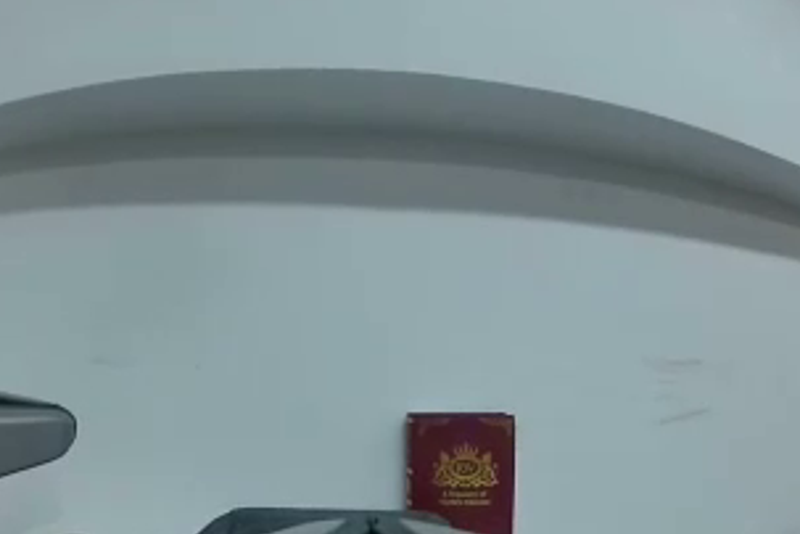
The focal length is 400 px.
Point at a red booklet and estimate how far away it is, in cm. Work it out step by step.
Pixel: (460, 461)
Opposite edges: (407, 477), (513, 477)
Span in pixels = 513 − 407 = 106 px
Physical span ≈ 16.0 cm
Distance = focal length × physical span / span in pixels = 400 × 16.0 / 106 = 60.4 cm
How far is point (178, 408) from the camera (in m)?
0.61
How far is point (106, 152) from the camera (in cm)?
67.2
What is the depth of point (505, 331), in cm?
66.1
